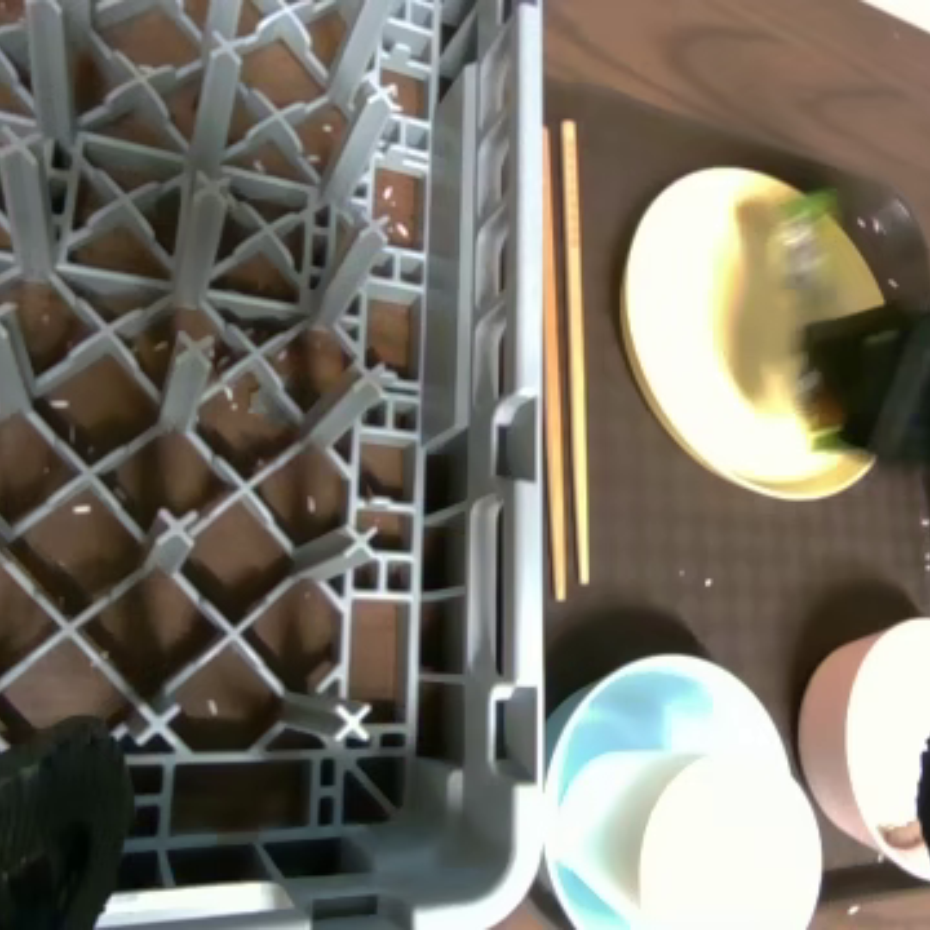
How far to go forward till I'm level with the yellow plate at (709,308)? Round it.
37 cm from the fingertips.
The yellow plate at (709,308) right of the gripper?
Yes
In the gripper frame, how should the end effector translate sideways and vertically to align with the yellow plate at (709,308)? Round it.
You'd move 11 cm right and 5 cm down.
